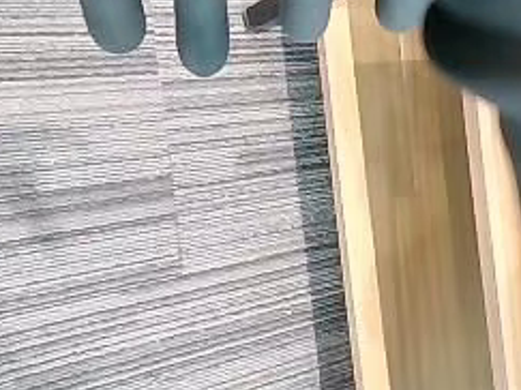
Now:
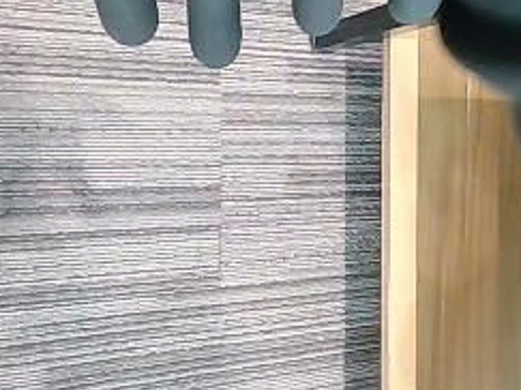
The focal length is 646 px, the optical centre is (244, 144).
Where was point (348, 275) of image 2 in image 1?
[308, 247]
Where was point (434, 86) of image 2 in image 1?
[368, 52]
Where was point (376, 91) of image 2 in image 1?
[313, 64]
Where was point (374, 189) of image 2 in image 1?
[323, 161]
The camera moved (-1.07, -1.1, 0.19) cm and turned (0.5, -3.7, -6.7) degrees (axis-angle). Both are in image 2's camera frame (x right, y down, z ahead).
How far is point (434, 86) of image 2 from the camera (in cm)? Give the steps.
Same point in image 1: (368, 52)
Lens distortion: small
With the camera's turn undone = (368, 52) rotated by (-0.5, 3.7, 6.7) degrees = (421, 74)
Shift in x = 421 - 434 = -13 px
Pixels from centre = 421 - 244 = 177 px
Depth = (focal length * move right - pixels from centre * move ahead) / shift = (646 * (-1.07) - 177 * 0.19) / (-13) = (-691.22 - 33.63) / (-13) = -724.85 / (-13) = 55.8 cm
